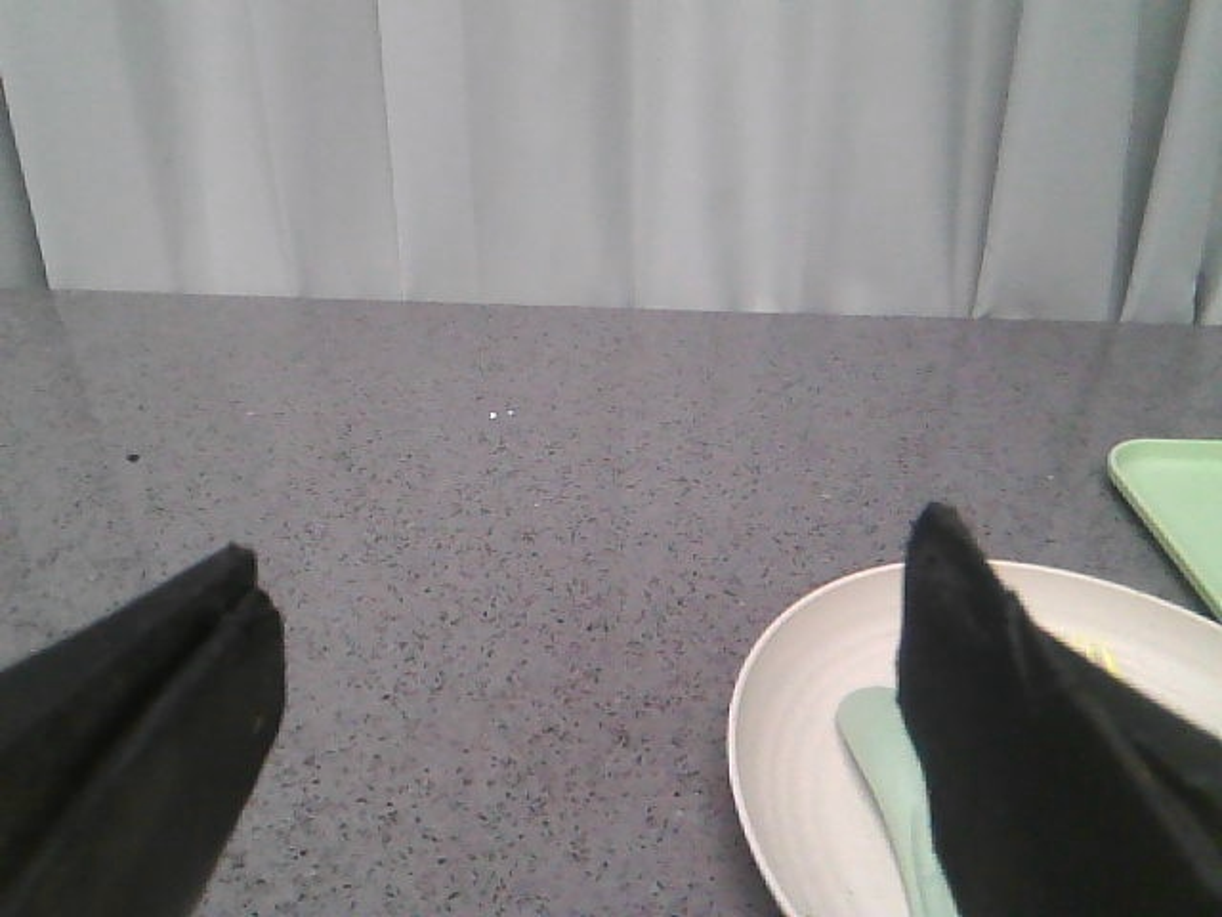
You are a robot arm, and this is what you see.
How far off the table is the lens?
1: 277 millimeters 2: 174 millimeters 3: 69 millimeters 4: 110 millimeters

1

